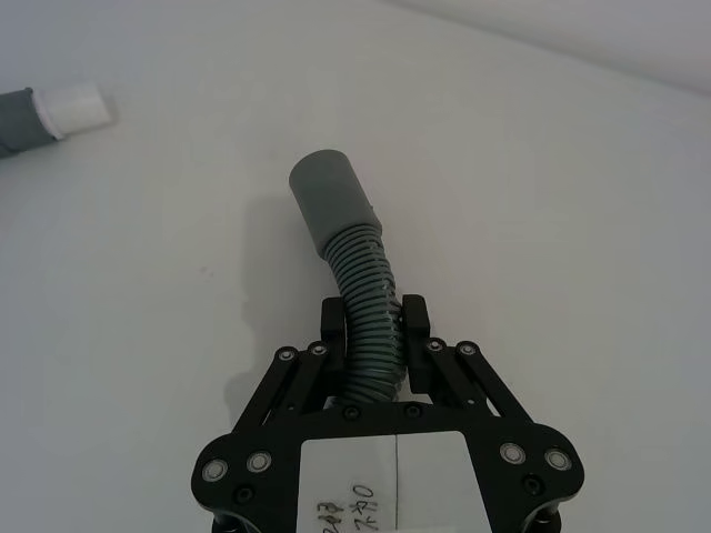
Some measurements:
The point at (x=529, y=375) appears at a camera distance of 6.5 inches.
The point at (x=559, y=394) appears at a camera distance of 6.4 inches.
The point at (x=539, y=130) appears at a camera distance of 8.7 inches.
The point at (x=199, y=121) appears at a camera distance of 8.2 inches.
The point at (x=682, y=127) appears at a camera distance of 9.1 inches.
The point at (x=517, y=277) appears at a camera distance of 7.2 inches.
